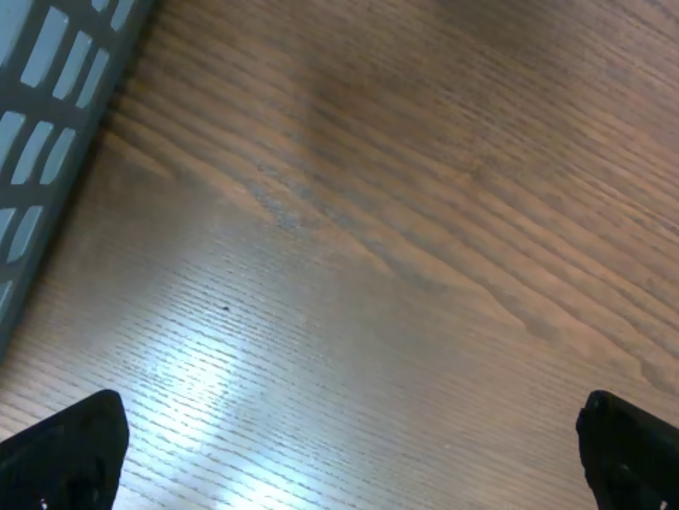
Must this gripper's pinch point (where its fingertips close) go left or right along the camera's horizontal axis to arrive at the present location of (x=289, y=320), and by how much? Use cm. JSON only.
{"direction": "left", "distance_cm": 3.0}

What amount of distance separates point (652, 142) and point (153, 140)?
287mm

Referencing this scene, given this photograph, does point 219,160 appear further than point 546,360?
No

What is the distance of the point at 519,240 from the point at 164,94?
21.5 cm

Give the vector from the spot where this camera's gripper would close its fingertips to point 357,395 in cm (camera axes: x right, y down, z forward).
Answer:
(0.9, 4.9, 17.5)

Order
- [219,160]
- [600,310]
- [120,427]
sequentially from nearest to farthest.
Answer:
[120,427], [219,160], [600,310]

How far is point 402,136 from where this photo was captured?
0.846 feet

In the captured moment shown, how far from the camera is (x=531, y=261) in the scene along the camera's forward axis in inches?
10.58

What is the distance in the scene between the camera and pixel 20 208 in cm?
18.5

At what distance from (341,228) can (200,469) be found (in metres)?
0.163

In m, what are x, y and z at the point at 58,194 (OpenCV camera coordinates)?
(-0.136, -0.029, 0.225)

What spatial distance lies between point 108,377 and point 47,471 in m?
0.208

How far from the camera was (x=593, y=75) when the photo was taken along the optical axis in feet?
0.856

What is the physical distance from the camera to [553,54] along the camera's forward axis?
0.258m

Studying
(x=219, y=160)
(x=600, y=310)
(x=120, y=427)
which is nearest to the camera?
(x=120, y=427)

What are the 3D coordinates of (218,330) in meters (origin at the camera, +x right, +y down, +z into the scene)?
(-0.069, 0.043, 0.262)

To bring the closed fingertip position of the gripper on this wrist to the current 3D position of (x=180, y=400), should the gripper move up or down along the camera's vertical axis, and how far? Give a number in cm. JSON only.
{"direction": "down", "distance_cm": 4.9}

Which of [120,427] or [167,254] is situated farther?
[167,254]

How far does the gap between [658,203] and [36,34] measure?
0.315m

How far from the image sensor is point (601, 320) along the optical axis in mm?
275

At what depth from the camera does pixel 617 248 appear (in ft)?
0.890

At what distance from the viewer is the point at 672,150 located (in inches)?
10.54

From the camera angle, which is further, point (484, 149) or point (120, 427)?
point (484, 149)

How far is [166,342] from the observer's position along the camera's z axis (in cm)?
26.1

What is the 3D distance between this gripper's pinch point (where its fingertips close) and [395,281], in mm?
174

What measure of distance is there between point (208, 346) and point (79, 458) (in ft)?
0.603

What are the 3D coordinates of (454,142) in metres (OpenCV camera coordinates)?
(0.065, -0.064, 0.260)
